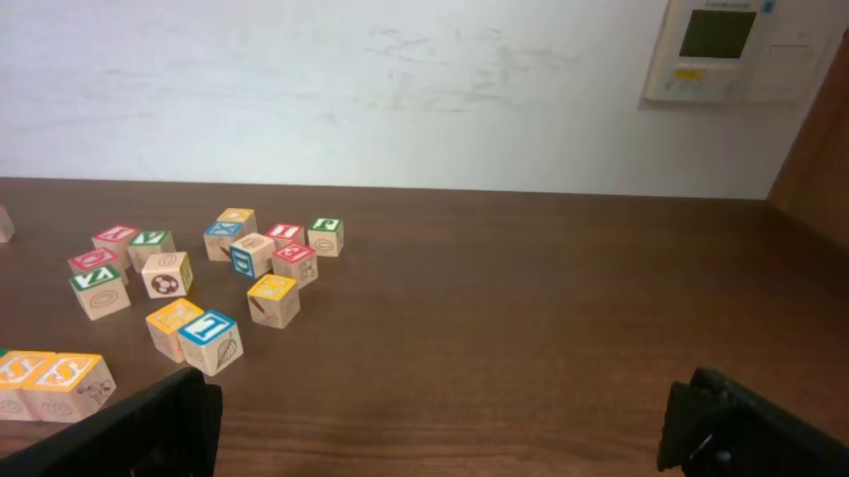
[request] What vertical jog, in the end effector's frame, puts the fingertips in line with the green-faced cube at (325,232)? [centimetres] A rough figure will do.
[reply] It's 11 centimeters down.
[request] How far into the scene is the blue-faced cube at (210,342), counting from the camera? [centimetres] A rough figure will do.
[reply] Close to 30 centimeters.
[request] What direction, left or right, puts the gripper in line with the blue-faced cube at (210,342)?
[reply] Easy: left.
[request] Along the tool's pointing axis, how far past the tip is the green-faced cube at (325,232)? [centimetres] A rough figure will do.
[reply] 33 centimeters along the approach axis.
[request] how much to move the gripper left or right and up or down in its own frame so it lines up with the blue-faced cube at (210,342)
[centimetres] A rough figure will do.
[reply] Move 15 centimeters left and 12 centimeters down.
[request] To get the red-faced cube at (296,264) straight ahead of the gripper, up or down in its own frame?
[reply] It's down.
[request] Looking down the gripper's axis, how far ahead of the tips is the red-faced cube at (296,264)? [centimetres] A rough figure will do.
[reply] 27 centimeters ahead.
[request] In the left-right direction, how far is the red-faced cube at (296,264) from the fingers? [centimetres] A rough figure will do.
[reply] Approximately 12 centimeters left.
